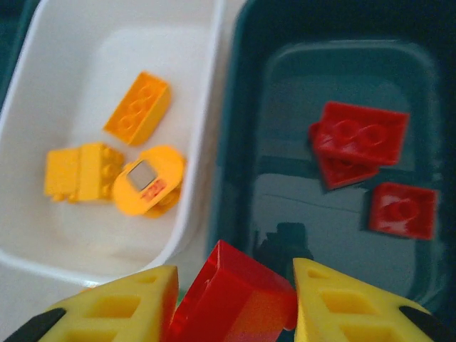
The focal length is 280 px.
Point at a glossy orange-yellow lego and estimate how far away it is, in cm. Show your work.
Position in the image: (146, 189)
Edges: (142, 214), (154, 147)
Size in pixels = sqrt((154 - 142)**2 + (214 - 147)**2) = 68 px
True size ~ 5.2 cm
Distance = focal length * true size / size in pixels = 280 * 5.2 / 68 = 21.4 cm
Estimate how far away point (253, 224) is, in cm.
21.5
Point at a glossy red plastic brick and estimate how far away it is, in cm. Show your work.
Position in the image: (402, 209)
Edges: (399, 235), (408, 186)
Size in pixels = sqrt((408 - 399)**2 + (235 - 186)**2) = 50 px
True size ~ 3.3 cm
Distance = focal length * true size / size in pixels = 280 * 3.3 / 50 = 18.5 cm
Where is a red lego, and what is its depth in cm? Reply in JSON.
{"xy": [236, 301], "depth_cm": 6.7}
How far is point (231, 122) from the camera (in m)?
0.177
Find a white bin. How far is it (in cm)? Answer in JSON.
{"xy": [87, 48], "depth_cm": 27.6}
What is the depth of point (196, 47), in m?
0.261
